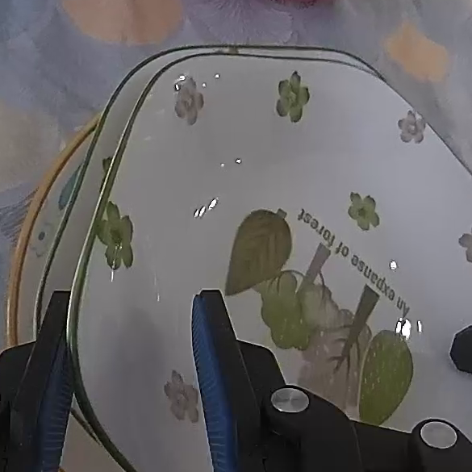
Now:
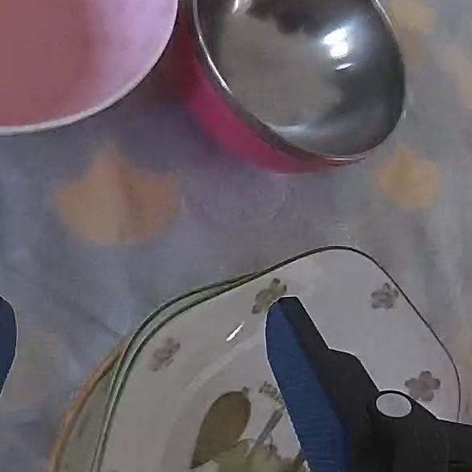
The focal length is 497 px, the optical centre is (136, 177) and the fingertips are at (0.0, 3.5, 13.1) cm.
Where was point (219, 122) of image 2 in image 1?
out of view
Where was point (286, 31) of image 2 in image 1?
out of view
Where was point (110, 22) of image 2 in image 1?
out of view
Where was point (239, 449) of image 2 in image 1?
[284, 282]
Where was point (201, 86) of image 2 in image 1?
out of view
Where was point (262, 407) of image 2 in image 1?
[305, 236]
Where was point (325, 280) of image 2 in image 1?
[346, 97]
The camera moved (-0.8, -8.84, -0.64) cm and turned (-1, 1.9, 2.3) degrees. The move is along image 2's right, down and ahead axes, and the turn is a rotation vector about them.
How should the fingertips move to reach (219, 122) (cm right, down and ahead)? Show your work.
Match in image 1: out of view, so can't triangulate
Depth ≈ 19.7 cm
Right of the camera = (x - centre x) * depth / focal length = (219 - 136) * 19.7 / 497 = 3.3 cm
Down from the camera = (y - centre y) * depth / focal length = (122 - 177) * 19.7 / 497 = -2.2 cm
Offset = (right, down, depth) - fingertips = (3.3, -2.2, 19.7) - (0.0, 3.5, 13.1) = (3.3, -5.7, 6.6) cm
Between the fingers? no
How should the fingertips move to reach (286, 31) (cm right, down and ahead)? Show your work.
Match in image 1: out of view, so can't triangulate
Depth ≈ 23.5 cm
Right of the camera ≈ 7.6 cm
Down from the camera ≈ -7.3 cm
Offset = (right, down, depth) - fingertips = (7.6, -7.3, 23.5) - (0.0, 3.5, 13.1) = (7.6, -10.8, 10.4) cm
Between the fingers? no
